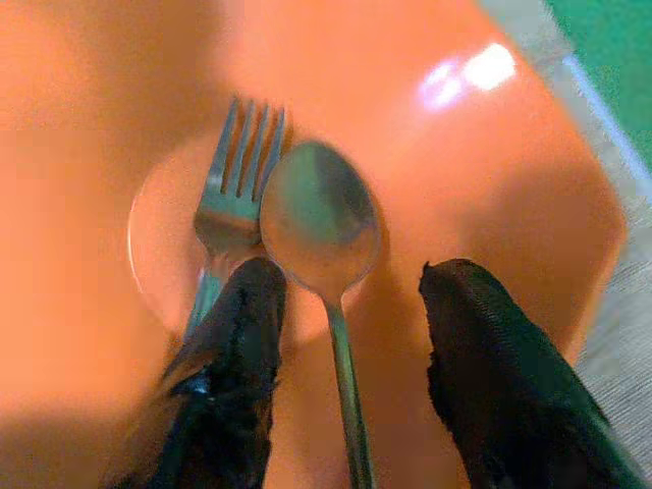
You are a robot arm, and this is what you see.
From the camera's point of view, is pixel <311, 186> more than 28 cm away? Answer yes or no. no
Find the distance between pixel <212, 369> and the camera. 6.3 cm
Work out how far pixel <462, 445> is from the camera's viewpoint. 7.4 cm
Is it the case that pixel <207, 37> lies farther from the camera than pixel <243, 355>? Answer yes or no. yes
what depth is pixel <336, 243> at 13.3 cm
